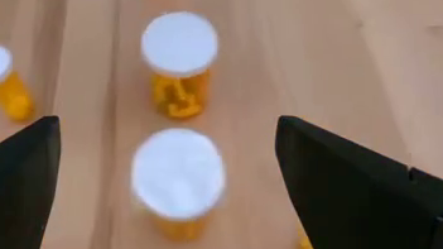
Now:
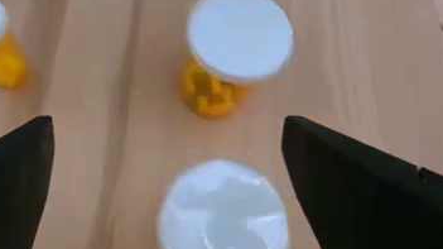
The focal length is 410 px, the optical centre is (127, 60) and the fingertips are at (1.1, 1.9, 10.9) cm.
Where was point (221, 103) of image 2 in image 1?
[188, 106]
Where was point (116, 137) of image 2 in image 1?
[108, 145]
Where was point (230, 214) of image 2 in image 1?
[178, 160]
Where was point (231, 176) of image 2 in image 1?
[178, 135]
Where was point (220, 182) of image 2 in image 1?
[171, 140]
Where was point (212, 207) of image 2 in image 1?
[165, 157]
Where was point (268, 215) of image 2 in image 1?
[203, 157]
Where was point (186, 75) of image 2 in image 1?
[157, 89]
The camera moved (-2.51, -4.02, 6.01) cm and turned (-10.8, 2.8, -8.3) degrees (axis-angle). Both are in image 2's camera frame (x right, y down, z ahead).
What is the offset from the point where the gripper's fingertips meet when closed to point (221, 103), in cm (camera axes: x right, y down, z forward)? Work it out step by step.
Same point in image 1: (188, 106)
Lens distortion: small
Corrected for the turn = (188, 106) rotated by (10.8, -2.8, 8.3) degrees = (166, 35)
Disparity in y = 35 - 103 = -68 px
Pixels from centre = 35 - 60 = -25 px
Depth = (focal length × move down - pixels from centre × move ahead) / disparity = (410 × (-4.02) - (-25) × 6.01) / (-68) = (-1648.2 - (-150.25)) / (-68) = -1497.95 / (-68) = 22.0 cm
Right of the camera = (x - centre x) × depth / focal length = (221 - 127) × 22.0 / 410 = 5.0 cm
Down from the camera = (y - centre y) × depth / focal length = (103 - 60) × 22.0 / 410 = 2.3 cm
Offset = (right, down, depth) - fingertips = (5.0, 2.3, 22.0) - (1.1, 1.9, 10.9) = (3.9, 0.4, 11.1) cm
Between the fingers? no
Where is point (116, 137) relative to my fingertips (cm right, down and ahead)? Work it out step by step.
Same point in image 1: (108, 145)
Lens distortion: small
Corrected for the turn = (108, 145) rotated by (10.8, -2.8, 8.3) degrees = (82, 62)
Disparity in y = 62 - 137 = -75 px
Pixels from centre = 62 - 60 = 2 px
Depth = (focal length × move down - pixels from centre × move ahead) / disparity = (410 × (-4.02) - 2 × 6.01) / (-75) = (-1648.2 - 12.02) / (-75) = -1660.22 / (-75) = 22.1 cm
Right of the camera = (x - centre x) × depth / focal length = (116 - 127) × 22.1 / 410 = -0.6 cm
Down from the camera = (y - centre y) × depth / focal length = (137 - 60) × 22.1 / 410 = 4.2 cm
Offset = (right, down, depth) - fingertips = (-0.6, 4.2, 22.1) - (1.1, 1.9, 10.9) = (-1.7, 2.3, 11.2) cm
Between the fingers? no
